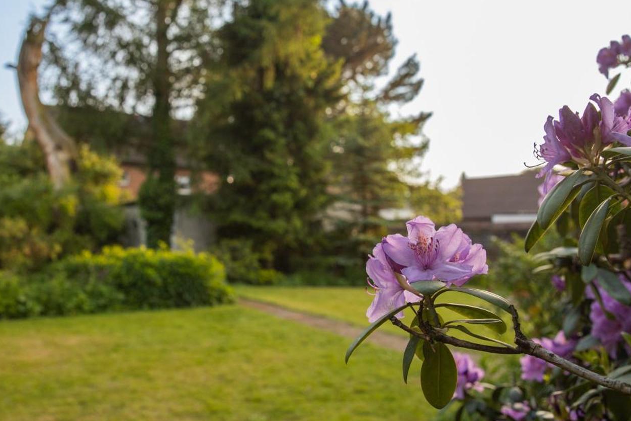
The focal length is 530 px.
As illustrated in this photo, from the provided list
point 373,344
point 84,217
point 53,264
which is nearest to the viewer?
point 373,344

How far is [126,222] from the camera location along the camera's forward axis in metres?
13.9

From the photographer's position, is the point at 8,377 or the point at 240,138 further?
the point at 240,138

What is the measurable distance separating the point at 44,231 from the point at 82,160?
3494 mm

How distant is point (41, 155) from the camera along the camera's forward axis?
555 inches

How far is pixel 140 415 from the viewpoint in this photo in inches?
151

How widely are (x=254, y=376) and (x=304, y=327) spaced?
2519mm

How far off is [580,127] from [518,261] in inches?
182

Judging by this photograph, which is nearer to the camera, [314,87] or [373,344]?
[373,344]

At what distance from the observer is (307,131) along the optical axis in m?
13.7

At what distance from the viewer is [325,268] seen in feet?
46.6

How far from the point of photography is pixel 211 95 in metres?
12.5

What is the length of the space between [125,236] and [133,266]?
520 cm

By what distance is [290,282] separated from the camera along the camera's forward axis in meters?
13.1

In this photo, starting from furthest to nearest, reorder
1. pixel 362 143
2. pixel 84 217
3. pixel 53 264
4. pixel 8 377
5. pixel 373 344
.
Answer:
pixel 362 143
pixel 84 217
pixel 53 264
pixel 373 344
pixel 8 377

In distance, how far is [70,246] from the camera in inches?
444

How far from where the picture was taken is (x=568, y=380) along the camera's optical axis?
142 centimetres

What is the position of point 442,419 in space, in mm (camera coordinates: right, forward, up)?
(835, 3681, -1398)

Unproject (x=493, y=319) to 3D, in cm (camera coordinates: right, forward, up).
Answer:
(18, 57, -11)

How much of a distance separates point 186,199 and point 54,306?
584 centimetres

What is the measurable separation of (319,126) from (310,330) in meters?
7.51

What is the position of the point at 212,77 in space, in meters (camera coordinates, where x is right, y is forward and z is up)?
(-2.60, 12.89, 3.33)
